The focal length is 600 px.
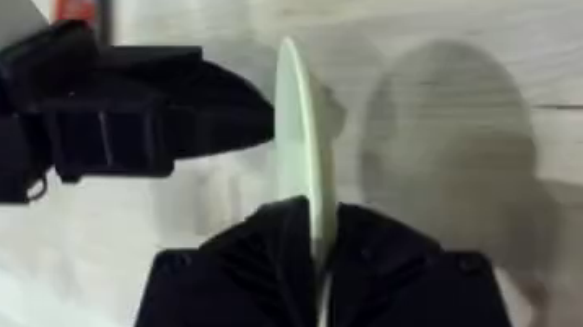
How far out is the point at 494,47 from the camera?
0.268 m

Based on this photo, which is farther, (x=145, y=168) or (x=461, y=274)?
(x=145, y=168)

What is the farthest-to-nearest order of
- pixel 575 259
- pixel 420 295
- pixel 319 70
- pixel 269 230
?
pixel 319 70 > pixel 575 259 > pixel 269 230 > pixel 420 295

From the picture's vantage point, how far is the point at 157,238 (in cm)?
45.8

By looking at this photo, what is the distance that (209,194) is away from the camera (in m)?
0.413

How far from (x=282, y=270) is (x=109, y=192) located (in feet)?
1.265

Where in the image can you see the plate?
(305,158)

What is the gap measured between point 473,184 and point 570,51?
73mm

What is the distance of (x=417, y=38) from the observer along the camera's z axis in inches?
11.58

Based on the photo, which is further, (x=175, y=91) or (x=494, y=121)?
(x=175, y=91)

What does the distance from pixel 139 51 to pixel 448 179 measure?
17.6 centimetres

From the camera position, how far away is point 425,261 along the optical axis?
0.146 meters

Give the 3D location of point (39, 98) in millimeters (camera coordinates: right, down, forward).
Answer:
(-108, -28, 262)

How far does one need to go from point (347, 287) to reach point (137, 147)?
14.9cm

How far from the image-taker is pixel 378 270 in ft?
0.476

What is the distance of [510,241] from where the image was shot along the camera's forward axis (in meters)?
0.267

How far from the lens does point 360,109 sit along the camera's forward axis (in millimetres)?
320

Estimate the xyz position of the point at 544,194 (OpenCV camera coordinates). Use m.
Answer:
(0.110, 0.014, 0.255)
